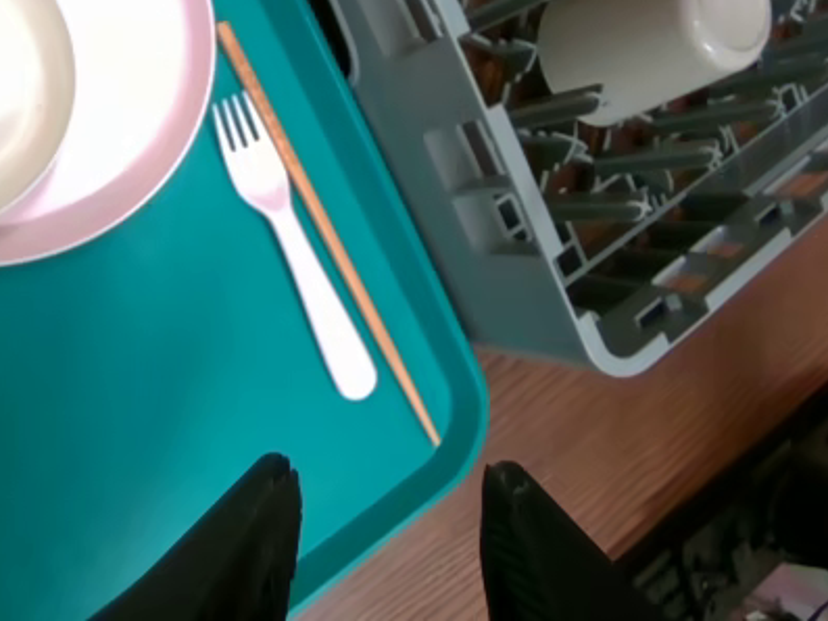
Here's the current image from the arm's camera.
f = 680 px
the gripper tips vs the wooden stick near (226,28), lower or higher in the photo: lower
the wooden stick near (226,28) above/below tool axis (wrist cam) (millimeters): 26 up
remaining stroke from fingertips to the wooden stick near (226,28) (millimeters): 249
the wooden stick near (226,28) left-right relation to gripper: left
